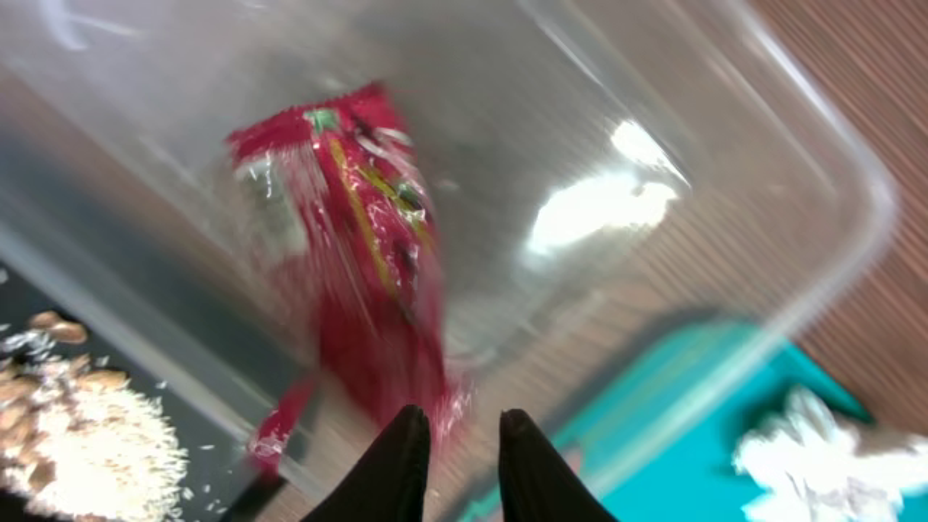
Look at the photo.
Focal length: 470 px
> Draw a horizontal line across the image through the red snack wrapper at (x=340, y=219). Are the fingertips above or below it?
Below.
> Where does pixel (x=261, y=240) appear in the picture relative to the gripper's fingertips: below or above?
Above.
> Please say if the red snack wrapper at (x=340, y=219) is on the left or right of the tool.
Left.
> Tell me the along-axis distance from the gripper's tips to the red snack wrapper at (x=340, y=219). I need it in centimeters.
12.2 cm.
